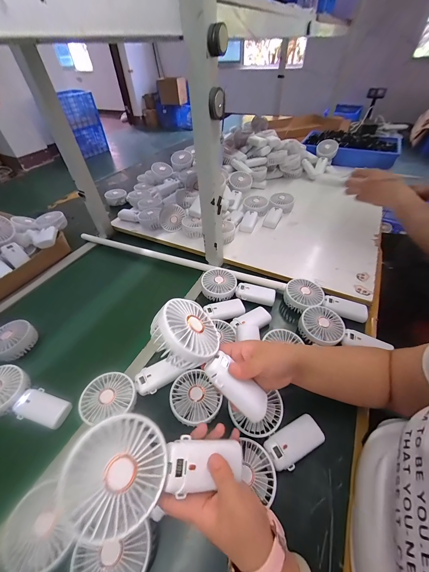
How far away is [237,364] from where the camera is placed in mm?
296

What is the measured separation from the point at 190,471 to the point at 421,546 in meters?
0.205

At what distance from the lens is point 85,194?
0.707 m

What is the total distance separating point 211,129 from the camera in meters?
0.413

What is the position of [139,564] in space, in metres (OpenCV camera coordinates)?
(-0.088, 0.323, 0.269)

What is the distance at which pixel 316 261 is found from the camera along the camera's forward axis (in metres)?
0.711

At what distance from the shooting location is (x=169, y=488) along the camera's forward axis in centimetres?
22.7

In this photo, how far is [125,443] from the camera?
0.701 ft

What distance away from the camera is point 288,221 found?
0.780 m

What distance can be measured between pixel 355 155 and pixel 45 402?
1.316 meters

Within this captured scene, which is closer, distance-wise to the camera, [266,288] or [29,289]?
[266,288]

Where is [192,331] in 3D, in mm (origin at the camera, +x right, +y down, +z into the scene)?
(-27, 56, 282)

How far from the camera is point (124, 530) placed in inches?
7.50

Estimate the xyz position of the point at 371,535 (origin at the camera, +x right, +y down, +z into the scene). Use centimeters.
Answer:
(19.9, 31.6, 29.4)

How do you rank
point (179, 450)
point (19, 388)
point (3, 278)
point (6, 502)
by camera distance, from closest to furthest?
point (179, 450)
point (19, 388)
point (6, 502)
point (3, 278)

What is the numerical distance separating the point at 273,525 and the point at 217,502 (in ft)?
0.257

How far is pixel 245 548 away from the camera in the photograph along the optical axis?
8.89 inches

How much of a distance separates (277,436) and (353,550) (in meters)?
0.144

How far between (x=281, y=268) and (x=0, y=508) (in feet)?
2.883

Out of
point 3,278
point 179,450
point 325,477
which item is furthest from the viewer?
point 3,278

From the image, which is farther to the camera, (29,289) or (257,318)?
(29,289)

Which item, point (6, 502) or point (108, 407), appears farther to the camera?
point (6, 502)

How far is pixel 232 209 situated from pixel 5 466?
2.957ft
